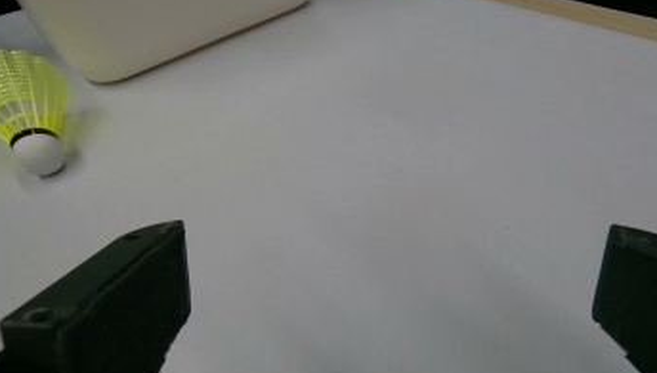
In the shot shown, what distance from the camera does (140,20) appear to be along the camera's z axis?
0.342m

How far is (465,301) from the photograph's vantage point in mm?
170

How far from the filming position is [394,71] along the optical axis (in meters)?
0.321

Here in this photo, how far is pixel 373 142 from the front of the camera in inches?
10.23

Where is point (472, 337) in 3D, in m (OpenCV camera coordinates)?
(0.057, 0.059, 0.158)

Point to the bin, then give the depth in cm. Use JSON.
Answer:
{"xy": [159, 10], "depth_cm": 34.7}

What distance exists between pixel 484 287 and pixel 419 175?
0.255ft

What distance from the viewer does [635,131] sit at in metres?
0.233

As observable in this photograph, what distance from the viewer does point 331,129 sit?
276 millimetres

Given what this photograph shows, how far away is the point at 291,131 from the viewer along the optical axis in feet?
0.923

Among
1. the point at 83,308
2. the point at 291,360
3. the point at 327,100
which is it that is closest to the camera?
the point at 83,308

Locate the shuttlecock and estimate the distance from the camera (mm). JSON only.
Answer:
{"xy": [18, 104], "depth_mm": 278}

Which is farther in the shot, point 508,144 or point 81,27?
point 81,27

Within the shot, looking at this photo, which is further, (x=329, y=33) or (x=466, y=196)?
(x=329, y=33)

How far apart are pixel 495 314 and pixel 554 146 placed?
0.391 ft

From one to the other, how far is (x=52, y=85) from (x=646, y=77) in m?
0.409

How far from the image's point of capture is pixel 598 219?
0.625 ft

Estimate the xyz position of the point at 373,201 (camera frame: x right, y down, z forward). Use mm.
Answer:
(24, 8, 221)

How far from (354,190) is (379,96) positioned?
0.319 feet
